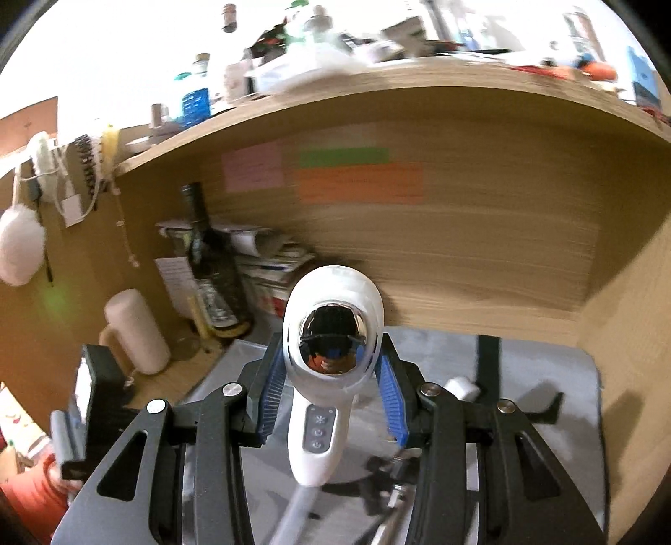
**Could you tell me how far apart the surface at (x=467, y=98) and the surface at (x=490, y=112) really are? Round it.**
Roughly 0.08 m in a straight line.

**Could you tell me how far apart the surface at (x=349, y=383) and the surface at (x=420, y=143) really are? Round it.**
Roughly 0.35 m in a straight line.

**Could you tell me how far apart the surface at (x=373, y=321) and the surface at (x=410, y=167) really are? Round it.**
Roughly 0.32 m in a straight line.

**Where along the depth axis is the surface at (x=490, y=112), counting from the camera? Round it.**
The depth is 0.19 m.

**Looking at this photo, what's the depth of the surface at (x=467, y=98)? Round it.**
Somewhere near 0.14 m.

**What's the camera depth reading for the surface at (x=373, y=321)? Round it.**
That's 0.10 m.

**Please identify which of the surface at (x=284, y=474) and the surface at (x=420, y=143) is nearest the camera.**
That's the surface at (x=284, y=474).

